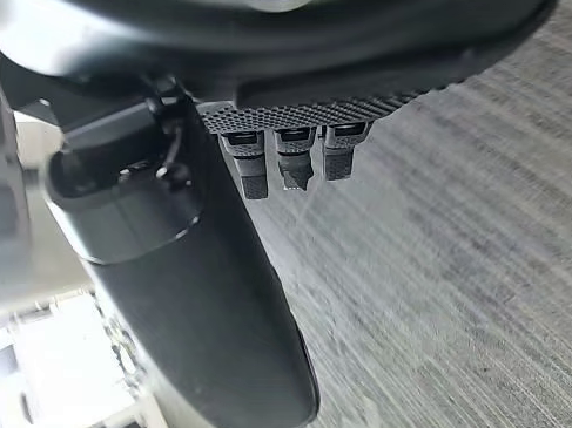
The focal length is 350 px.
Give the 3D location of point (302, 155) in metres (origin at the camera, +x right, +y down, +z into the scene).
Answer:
(0.008, -0.030, 0.185)

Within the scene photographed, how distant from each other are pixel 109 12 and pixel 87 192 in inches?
1.13

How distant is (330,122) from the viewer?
99 millimetres

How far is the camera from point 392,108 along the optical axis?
8.8cm

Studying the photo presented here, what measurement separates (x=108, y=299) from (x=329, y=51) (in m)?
0.057

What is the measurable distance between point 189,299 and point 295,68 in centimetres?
4.3

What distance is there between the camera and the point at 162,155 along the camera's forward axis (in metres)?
0.059

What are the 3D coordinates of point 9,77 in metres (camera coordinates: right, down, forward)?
(-0.046, -0.023, 0.055)

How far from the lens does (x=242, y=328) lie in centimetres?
6.9

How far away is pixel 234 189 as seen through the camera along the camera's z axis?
0.234ft

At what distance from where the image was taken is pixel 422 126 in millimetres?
647

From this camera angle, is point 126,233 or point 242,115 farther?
point 242,115

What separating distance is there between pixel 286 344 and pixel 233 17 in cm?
6.2

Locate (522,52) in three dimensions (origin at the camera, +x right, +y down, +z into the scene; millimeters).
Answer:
(328, -226, 536)

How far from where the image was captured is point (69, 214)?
55mm

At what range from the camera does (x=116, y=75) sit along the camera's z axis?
0.180ft

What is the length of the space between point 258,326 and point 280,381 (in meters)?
0.015

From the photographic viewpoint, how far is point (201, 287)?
64 mm

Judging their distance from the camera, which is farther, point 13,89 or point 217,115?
point 217,115

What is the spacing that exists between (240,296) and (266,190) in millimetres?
121

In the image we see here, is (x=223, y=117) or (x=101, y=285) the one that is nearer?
(x=101, y=285)
